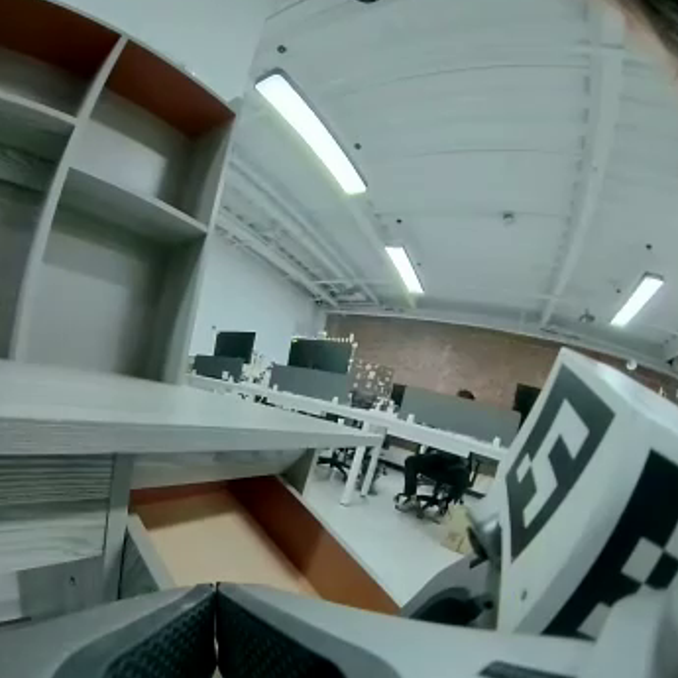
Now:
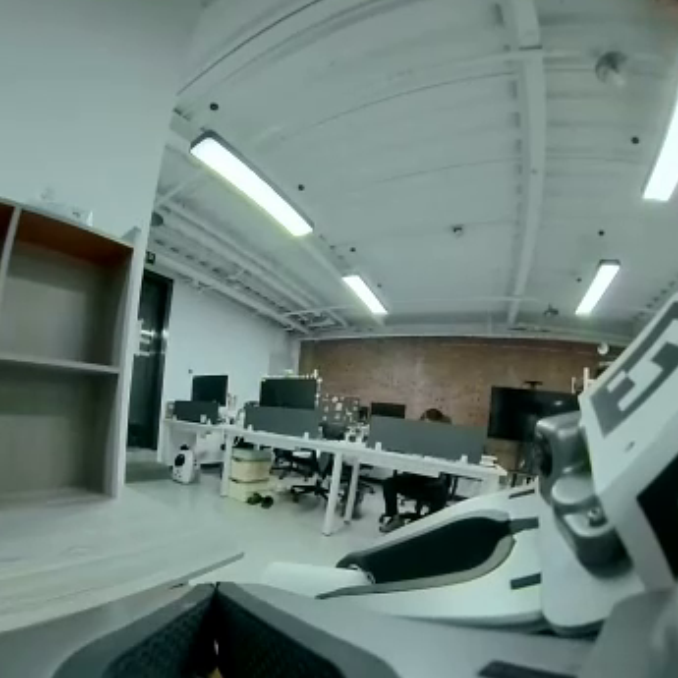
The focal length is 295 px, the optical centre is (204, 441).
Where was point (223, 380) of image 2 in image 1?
[250, 337]
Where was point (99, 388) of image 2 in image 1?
[169, 261]
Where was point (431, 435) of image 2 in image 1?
[464, 413]
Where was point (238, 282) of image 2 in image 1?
[274, 240]
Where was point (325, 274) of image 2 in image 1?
[365, 243]
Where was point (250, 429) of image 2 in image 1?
[275, 389]
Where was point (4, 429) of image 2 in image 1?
[52, 283]
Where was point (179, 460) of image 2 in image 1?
hidden
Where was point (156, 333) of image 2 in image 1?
hidden
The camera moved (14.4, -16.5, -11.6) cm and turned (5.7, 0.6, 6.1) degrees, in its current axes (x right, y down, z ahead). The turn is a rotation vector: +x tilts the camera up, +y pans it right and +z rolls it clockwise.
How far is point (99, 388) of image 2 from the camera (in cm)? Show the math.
In image 1: (169, 261)
Lens distortion: too large to triangulate
Depth by eye ≈ 66.5 cm
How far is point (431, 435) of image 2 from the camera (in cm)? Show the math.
In image 1: (464, 413)
Lens distortion: too large to triangulate
Depth by eye ≈ 174.5 cm
